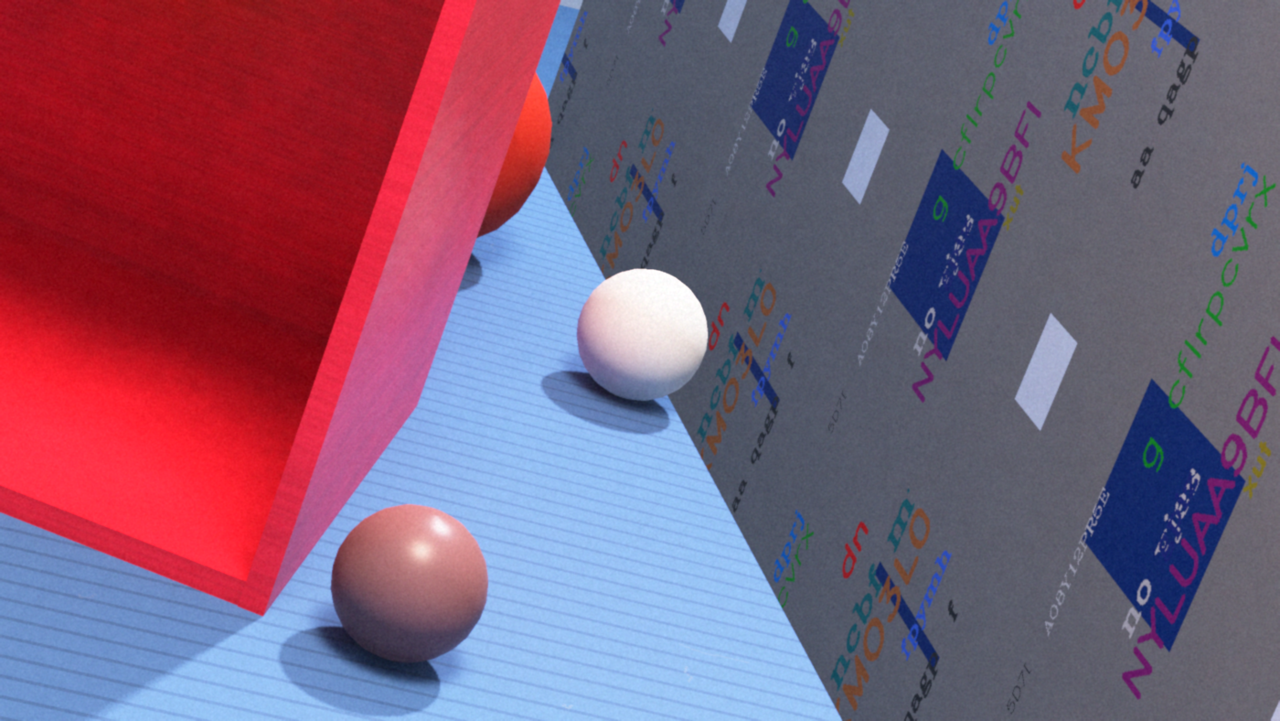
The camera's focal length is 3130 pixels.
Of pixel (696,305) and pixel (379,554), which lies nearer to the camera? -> pixel (379,554)
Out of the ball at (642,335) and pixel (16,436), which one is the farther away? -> ball at (642,335)
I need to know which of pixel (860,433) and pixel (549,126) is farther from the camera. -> pixel (860,433)
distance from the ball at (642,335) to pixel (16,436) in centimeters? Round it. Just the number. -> 24
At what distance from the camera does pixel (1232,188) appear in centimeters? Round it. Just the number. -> 128
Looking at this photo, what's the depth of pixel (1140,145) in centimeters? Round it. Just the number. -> 137
